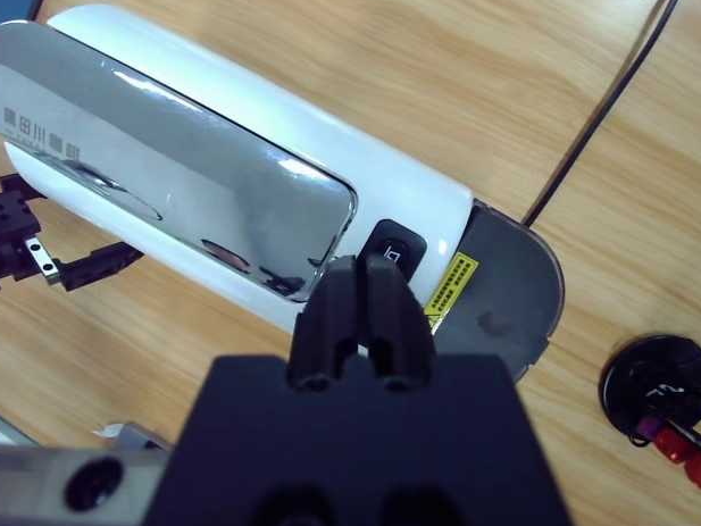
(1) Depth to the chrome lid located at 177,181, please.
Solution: 131 millimeters from the camera.
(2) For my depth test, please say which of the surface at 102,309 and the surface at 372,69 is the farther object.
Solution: The surface at 102,309, by depth.
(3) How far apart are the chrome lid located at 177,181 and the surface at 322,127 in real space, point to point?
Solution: It's about 59 millimeters.
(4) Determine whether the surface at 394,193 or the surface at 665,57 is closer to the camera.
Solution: The surface at 394,193 is closest.
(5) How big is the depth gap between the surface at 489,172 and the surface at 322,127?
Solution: The surface at 489,172 sits 187 millimeters further back.
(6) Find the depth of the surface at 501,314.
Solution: 170 millimeters or so.
